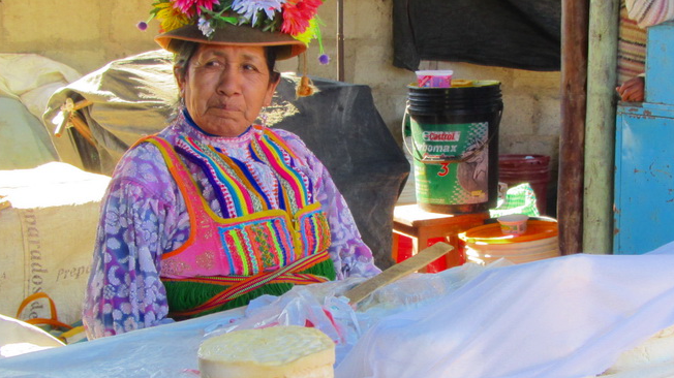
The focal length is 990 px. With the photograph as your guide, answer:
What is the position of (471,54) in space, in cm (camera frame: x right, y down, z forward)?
(90, -90, 662)

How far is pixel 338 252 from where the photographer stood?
2598mm

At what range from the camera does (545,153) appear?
7.30 m

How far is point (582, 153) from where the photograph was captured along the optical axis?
393 cm

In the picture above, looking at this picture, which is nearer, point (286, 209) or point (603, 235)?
point (286, 209)

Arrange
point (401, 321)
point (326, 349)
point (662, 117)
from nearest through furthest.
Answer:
1. point (326, 349)
2. point (401, 321)
3. point (662, 117)

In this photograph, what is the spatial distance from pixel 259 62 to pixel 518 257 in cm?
225

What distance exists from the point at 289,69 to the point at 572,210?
2.80 m

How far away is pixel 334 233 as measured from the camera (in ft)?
8.60

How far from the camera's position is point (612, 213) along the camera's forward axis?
12.6ft

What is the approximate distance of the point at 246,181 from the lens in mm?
2396

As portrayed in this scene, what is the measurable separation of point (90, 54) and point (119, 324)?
4077 mm

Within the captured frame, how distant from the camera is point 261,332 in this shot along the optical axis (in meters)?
1.29

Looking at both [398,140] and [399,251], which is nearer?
[399,251]

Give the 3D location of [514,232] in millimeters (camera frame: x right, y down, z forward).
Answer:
(814, 202, 4536)

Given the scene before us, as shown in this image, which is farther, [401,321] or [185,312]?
[185,312]

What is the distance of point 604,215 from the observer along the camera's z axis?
3.85 metres

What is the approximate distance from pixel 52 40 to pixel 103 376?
182 inches

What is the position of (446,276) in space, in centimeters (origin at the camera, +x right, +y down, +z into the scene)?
(23, 18, 205)

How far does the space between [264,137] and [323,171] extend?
0.69 feet

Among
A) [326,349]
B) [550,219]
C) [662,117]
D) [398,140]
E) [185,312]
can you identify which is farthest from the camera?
[398,140]

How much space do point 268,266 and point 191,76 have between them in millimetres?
500

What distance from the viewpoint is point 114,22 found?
5988 mm
